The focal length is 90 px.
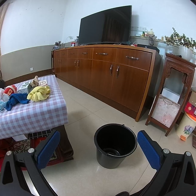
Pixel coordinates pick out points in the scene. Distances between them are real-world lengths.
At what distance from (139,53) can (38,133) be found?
1072 mm

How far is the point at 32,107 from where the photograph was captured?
285 millimetres

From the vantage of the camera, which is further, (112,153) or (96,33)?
(96,33)

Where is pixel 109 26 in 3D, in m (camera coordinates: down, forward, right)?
(-1.096, 1.081, 0.170)

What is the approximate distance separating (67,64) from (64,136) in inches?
61.74

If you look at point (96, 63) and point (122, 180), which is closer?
point (122, 180)

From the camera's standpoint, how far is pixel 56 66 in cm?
211.9

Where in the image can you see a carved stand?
(187, 64)

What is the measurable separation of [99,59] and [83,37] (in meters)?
0.916

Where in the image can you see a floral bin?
(188, 126)

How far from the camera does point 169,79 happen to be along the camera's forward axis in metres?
0.892

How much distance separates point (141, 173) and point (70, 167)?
48.9 centimetres

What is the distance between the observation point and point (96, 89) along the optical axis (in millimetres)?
1280

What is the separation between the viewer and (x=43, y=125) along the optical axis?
12.44 inches

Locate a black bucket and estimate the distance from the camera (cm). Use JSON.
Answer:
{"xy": [115, 145], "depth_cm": 59.8}

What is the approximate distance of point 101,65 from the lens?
1089 mm

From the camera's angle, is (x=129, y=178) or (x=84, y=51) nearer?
(x=129, y=178)

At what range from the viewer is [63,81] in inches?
79.18

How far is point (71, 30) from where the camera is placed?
196.9 centimetres

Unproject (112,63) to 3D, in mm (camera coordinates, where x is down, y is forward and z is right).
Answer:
(-385, 978, 158)
